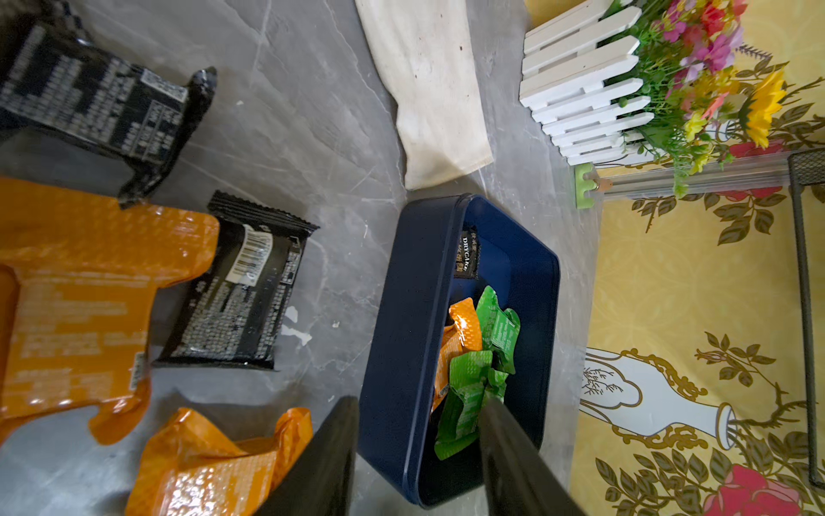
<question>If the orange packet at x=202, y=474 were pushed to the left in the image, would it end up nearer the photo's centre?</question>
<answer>no</answer>
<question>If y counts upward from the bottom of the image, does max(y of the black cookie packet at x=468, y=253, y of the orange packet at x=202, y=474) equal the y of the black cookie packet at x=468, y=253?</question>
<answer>yes</answer>
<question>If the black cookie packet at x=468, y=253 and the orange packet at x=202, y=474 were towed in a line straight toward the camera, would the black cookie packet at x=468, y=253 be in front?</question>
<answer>no</answer>
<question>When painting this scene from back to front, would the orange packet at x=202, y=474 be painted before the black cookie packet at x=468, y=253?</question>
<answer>no</answer>
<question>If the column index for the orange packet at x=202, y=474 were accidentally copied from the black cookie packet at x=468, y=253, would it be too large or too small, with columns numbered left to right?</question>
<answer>too large</answer>
